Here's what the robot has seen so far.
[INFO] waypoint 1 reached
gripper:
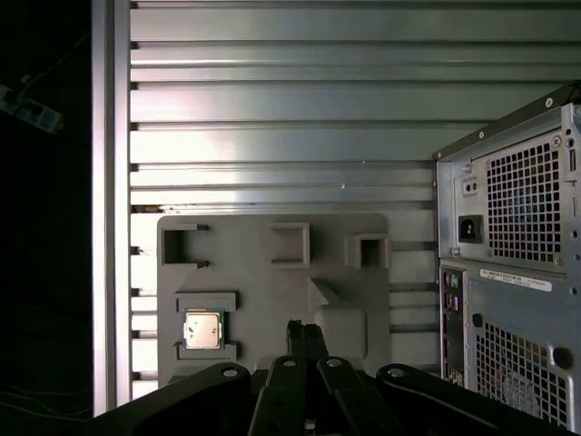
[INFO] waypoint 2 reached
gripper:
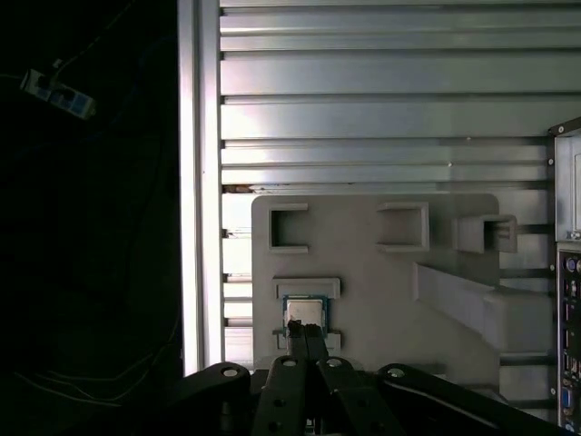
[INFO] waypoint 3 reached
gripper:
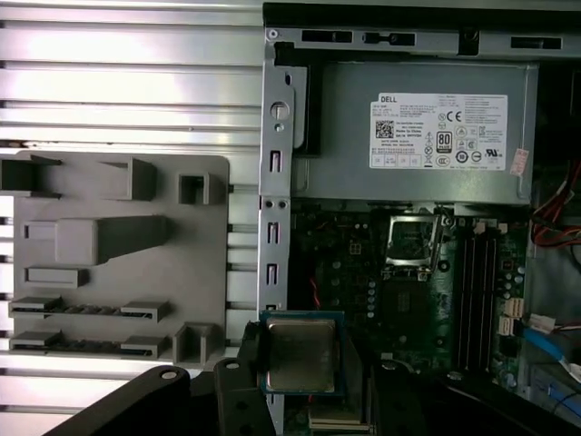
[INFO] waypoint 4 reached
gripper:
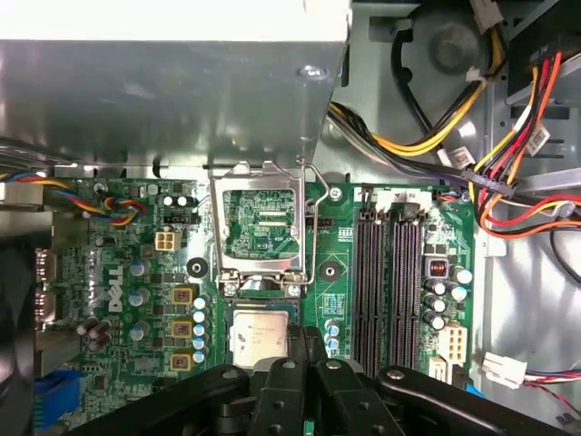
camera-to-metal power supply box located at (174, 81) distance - 0.08 m
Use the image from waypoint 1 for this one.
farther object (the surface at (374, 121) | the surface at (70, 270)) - the surface at (70, 270)
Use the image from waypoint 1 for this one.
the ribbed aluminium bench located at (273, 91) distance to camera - 0.35 m
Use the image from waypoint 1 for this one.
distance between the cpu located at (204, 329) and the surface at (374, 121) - 0.25 m
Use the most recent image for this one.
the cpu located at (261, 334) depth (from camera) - 0.20 m
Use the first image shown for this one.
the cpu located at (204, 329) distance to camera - 0.32 m
